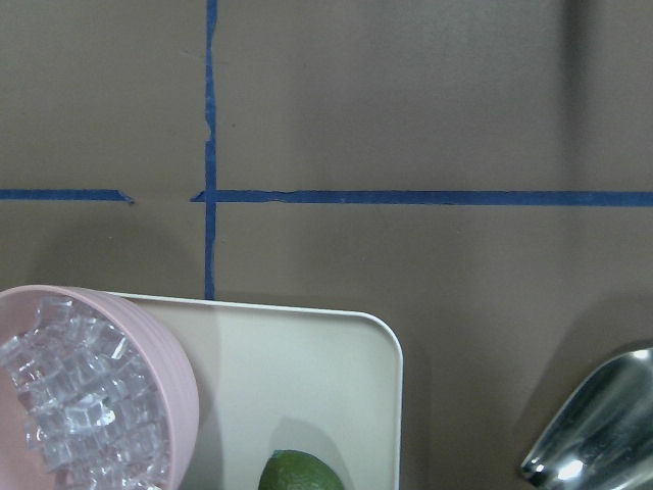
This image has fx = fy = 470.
Operator: Range to the point at <521, 271>?
Robot: approximately 33.5 cm
Operator: Give me the depth of the point at <353, 63>.
Robot: approximately 35.9 cm
Operator: What's the range from the camera to the point at <258, 385>?
Robot: approximately 39.0 cm
Operator: Roughly how far is the point at <20, 178> from the point at <88, 172> in the actual scene?
Robot: approximately 7.7 cm
Operator: Check if the point at <20, 178> is closer to camera than the point at <321, 413>. Return a boolean.
Robot: false
Operator: Estimate the distance between the camera and the point at <170, 234>.
Robot: approximately 40.7 cm
Operator: From this vantage point, how far off is the point at <88, 172>?
Robot: approximately 42.6 cm
